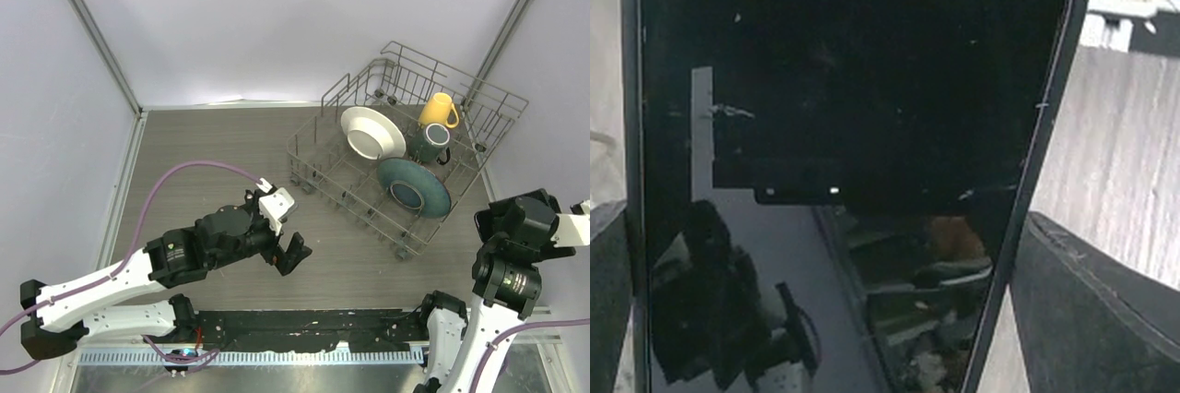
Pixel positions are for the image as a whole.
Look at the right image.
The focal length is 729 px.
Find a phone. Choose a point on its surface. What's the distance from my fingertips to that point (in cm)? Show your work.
Where the fingertips would meet: at (820, 229), depth ≈ 14.9 cm
Phone: at (850, 125), depth ≈ 12.7 cm
Ahead = object depth - fingertip depth = 12.7 - 14.9 = -2.2 cm
Right of the fingertips ≈ 0.6 cm
Down from the fingertips ≈ -2.1 cm
Straight-line distance = √(ahead² + right² + down²) = √((-2.2)² + 0.6² + (-2.1)²) = 3.1 cm
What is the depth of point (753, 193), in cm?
13.3
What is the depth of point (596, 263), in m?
0.122
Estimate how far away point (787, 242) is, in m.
0.138
